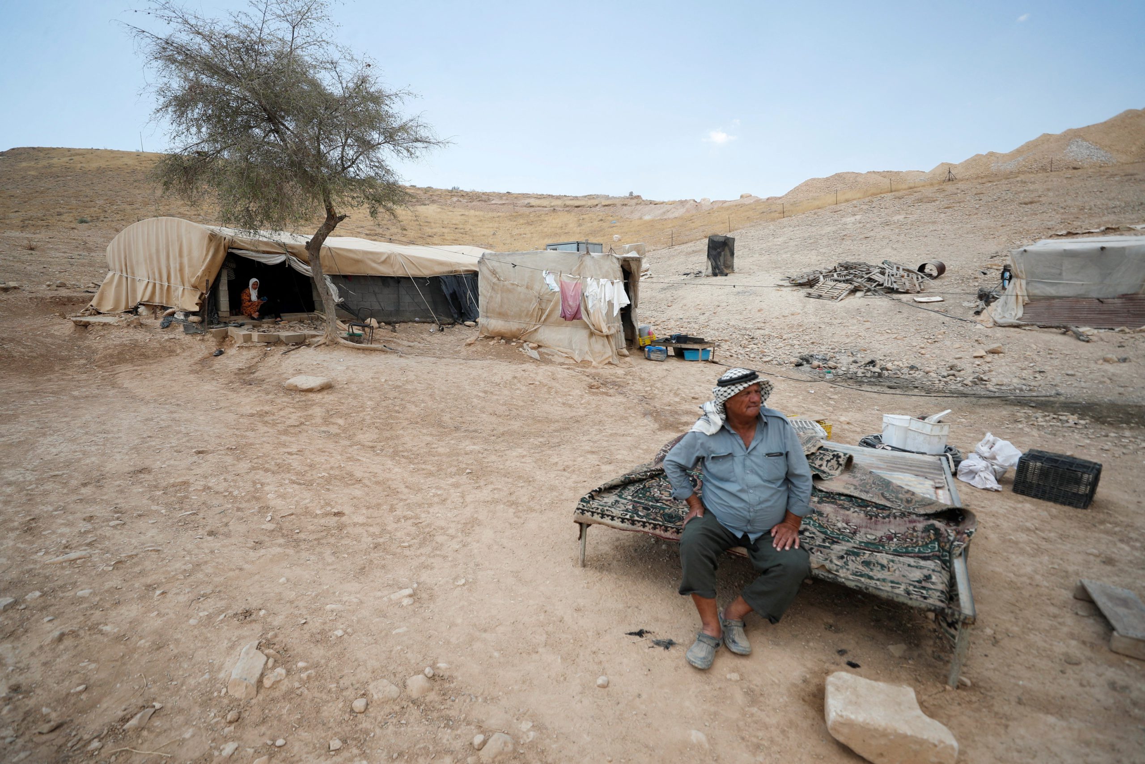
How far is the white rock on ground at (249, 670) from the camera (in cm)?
242.2
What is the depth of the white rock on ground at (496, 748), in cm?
217.0
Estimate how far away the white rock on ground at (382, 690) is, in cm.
243.9
